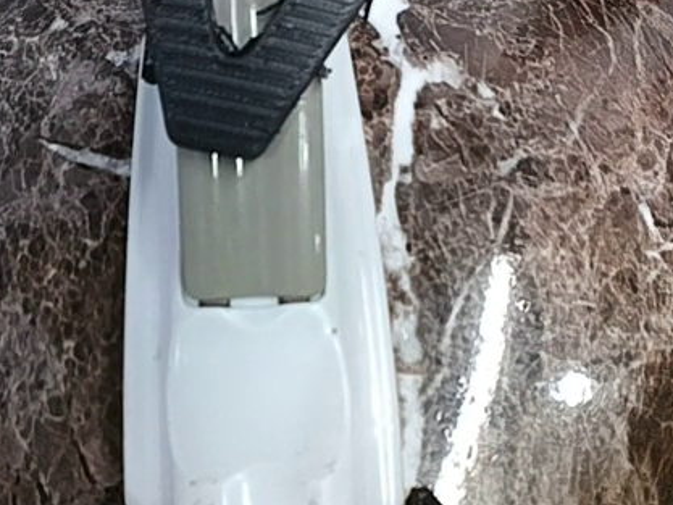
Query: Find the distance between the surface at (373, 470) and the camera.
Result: Roughly 8.8 centimetres from the viewpoint.
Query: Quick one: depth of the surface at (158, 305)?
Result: That's 9.3 centimetres.
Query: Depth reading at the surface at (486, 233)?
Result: Close to 12.7 centimetres.
